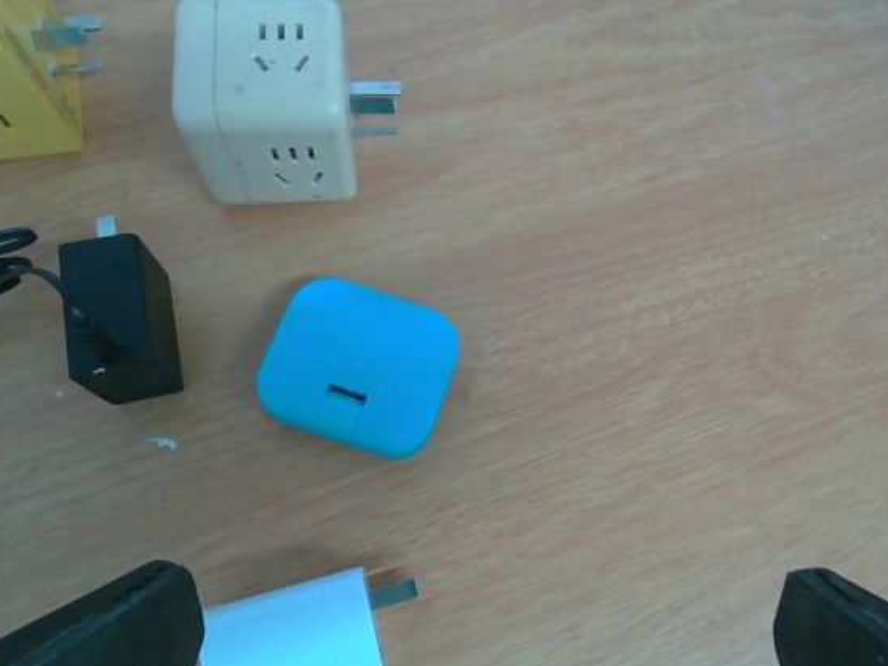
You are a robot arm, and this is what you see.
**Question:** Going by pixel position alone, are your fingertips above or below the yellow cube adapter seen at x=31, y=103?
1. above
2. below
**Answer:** 2. below

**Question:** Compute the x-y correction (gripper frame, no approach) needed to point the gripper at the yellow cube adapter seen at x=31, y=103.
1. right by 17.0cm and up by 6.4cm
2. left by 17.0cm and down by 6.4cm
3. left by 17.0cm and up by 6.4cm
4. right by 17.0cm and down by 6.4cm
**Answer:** 3. left by 17.0cm and up by 6.4cm

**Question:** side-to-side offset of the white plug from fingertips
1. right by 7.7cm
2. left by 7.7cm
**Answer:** 2. left by 7.7cm

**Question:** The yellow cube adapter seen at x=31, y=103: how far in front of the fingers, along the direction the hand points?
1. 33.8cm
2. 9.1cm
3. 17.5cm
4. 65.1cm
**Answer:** 3. 17.5cm

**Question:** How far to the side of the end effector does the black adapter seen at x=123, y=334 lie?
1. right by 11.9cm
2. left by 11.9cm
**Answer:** 2. left by 11.9cm

